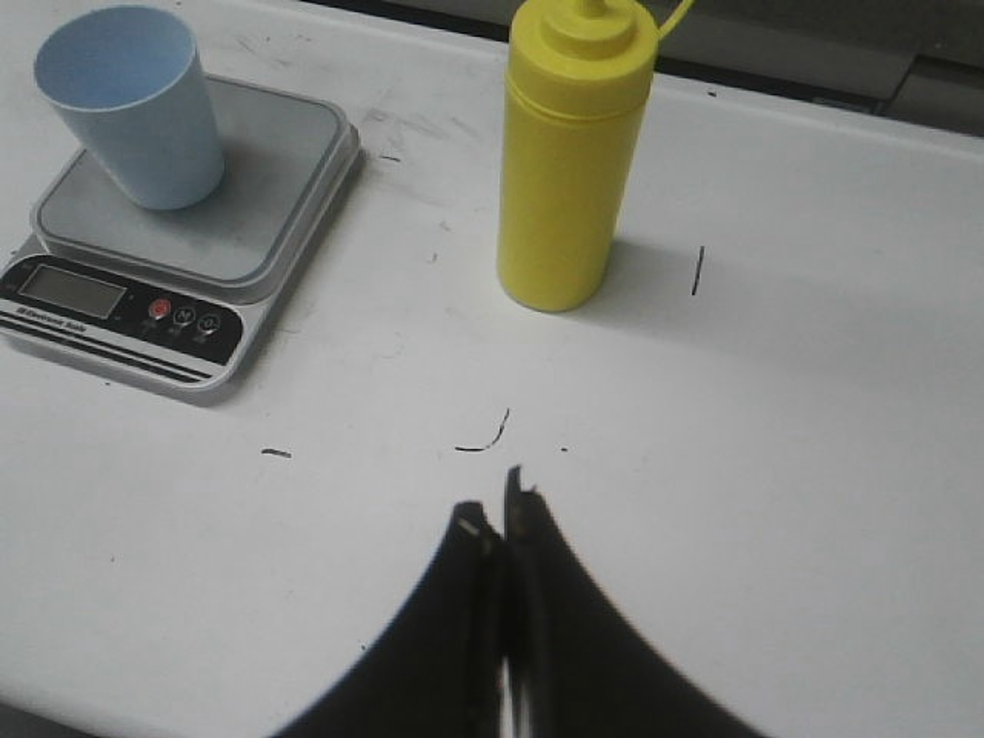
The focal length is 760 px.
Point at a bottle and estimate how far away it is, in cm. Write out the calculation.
Location: (568, 171)
Opposite edges: (505, 119), (632, 161)
Size in the image = √((632 - 505)² + (161 - 119)²) = 134 px
True size ≈ 6.2 cm
Distance = focal length × true size / size in the image = 760 × 6.2 / 134 = 35.2 cm
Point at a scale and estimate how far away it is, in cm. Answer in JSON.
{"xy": [171, 262], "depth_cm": 40.8}
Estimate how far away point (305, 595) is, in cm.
35.7
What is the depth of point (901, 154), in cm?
51.2
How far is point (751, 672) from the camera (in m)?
0.343
